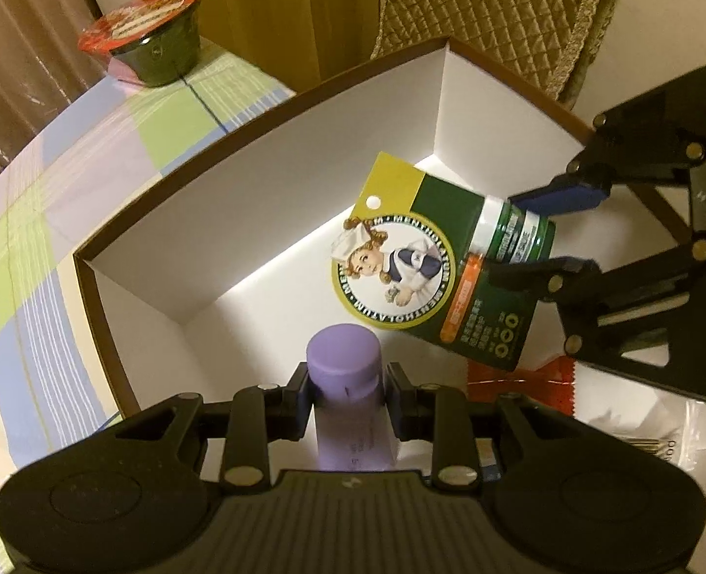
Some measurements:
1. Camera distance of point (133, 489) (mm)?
approx. 48 mm
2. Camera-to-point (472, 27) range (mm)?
approx. 488 mm
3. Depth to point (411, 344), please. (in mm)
approx. 230 mm
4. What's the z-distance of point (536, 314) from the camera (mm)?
approx. 230 mm
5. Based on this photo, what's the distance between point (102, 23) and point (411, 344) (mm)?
approx. 539 mm
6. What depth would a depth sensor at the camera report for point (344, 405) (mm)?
approx. 128 mm
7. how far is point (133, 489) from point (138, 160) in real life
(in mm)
approx. 359 mm
